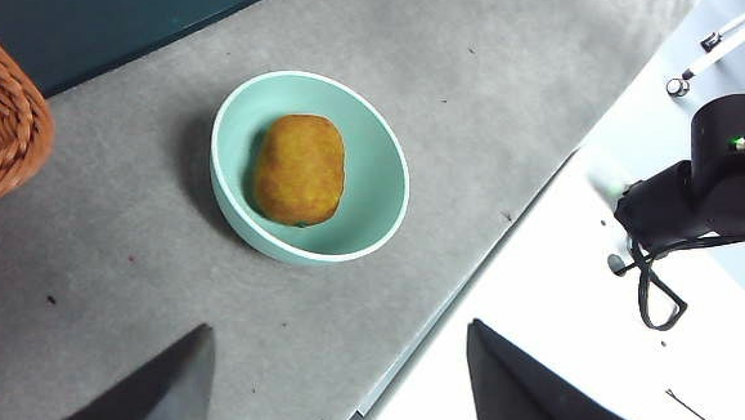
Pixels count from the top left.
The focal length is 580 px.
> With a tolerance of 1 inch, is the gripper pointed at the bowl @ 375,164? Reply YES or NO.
NO
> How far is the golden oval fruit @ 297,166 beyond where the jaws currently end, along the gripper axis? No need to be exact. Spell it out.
eight inches
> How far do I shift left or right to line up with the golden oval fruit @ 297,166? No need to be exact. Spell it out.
one inch left
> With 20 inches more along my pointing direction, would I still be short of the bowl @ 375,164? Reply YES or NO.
NO
